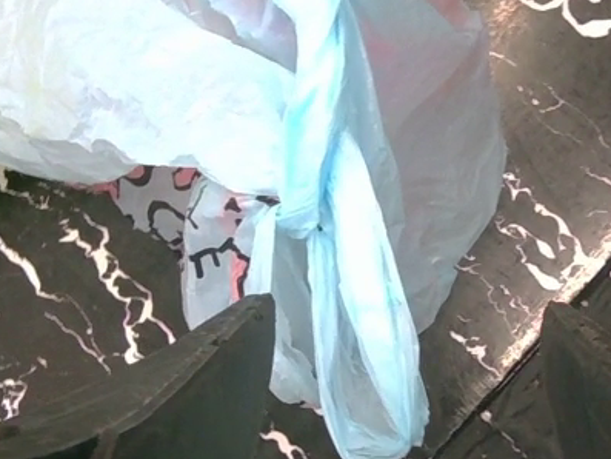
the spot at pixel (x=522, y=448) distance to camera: 16 inches
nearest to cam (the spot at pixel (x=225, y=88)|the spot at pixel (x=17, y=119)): the spot at pixel (x=225, y=88)
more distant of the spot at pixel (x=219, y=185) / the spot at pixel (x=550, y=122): the spot at pixel (x=550, y=122)
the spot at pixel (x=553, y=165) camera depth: 16 inches
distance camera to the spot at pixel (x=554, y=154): 16 inches
